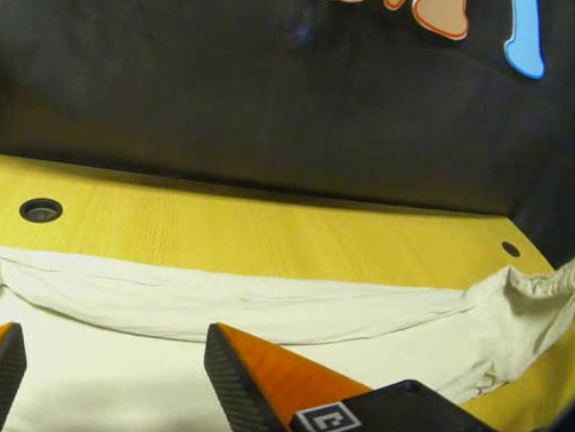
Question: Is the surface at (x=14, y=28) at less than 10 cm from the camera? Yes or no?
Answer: No

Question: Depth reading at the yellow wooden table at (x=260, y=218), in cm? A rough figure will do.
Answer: 47

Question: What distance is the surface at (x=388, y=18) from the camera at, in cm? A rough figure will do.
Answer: 38

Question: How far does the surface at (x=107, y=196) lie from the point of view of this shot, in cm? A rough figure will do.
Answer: 41

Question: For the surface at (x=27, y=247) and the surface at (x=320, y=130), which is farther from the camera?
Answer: surface at (x=320, y=130)

